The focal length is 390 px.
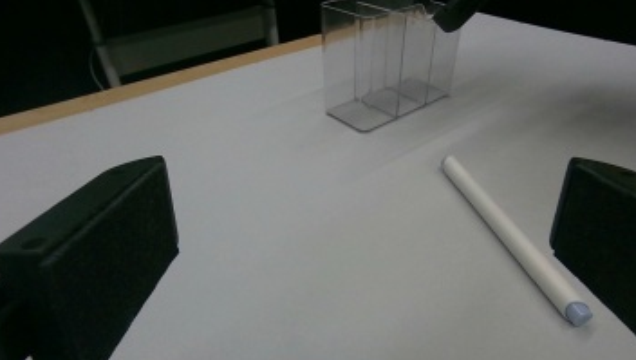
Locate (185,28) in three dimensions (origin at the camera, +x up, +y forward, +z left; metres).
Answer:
(0.654, 1.723, 0.570)

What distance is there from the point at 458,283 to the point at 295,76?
340 mm

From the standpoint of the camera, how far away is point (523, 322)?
19.5 cm

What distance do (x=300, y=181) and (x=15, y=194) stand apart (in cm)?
22.7

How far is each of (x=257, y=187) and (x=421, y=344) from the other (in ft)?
0.556

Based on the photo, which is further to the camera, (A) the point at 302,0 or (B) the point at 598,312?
(A) the point at 302,0

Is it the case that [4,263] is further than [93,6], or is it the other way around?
[93,6]

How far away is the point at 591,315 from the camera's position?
187 millimetres

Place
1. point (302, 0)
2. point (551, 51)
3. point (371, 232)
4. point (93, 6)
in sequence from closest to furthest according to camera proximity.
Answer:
point (371, 232) < point (551, 51) < point (93, 6) < point (302, 0)

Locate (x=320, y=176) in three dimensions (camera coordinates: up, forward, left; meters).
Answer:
(0.003, 0.312, -0.002)

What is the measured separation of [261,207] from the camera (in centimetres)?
28.7

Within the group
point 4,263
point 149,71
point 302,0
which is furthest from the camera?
point 302,0

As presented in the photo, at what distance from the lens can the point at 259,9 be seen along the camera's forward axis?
6.199 ft

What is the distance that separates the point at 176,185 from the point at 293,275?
0.456 feet

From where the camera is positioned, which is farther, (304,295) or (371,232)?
(371,232)

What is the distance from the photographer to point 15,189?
325 millimetres

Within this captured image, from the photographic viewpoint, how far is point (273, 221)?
272mm

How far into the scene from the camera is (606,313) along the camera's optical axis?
0.642 ft

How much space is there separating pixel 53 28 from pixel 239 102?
1.490m

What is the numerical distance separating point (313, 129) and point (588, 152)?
9.35 inches

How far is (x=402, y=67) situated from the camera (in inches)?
13.79

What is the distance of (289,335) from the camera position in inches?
7.89

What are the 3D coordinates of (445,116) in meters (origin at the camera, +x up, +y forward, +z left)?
(0.062, 0.381, -0.125)
